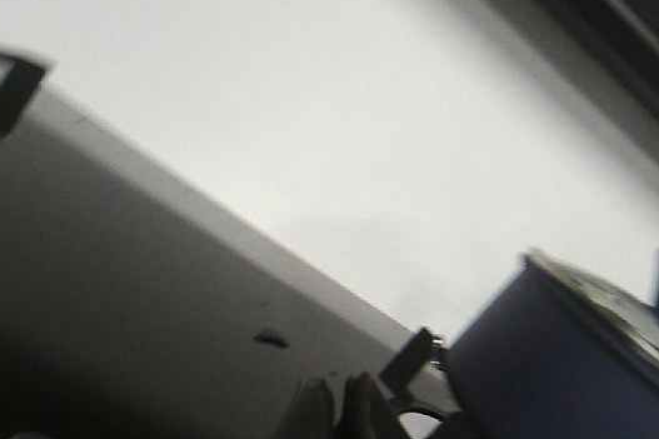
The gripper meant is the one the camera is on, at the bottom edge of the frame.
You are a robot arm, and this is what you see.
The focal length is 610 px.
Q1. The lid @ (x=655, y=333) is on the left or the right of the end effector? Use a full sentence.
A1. The lateral correction needed for the lid @ (x=655, y=333) is to the right.

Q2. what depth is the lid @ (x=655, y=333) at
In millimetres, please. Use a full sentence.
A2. The z-distance from the camera to the lid @ (x=655, y=333) is 317 mm.

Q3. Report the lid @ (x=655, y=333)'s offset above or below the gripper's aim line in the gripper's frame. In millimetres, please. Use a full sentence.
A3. The gripper's vertical error to the lid @ (x=655, y=333), expressed in its own frame, is 80 mm down.

